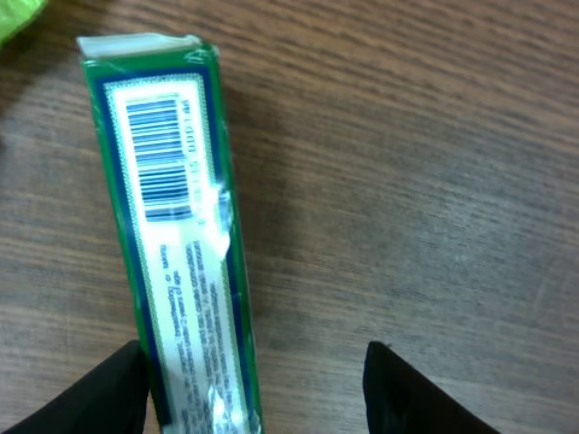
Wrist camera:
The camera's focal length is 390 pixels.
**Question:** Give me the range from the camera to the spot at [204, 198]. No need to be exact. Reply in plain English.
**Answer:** I'd estimate 74 millimeters.

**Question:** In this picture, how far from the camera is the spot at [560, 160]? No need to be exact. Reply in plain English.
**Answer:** I'd estimate 130 millimeters.

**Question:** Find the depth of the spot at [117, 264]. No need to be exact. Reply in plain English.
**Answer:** Looks like 108 millimeters.

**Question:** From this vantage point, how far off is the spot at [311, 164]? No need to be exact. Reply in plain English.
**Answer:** 114 millimeters.

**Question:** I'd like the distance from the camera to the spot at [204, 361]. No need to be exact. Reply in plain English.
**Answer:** Looks like 82 millimeters.

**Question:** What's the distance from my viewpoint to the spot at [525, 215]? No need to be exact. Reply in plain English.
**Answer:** About 132 millimeters.

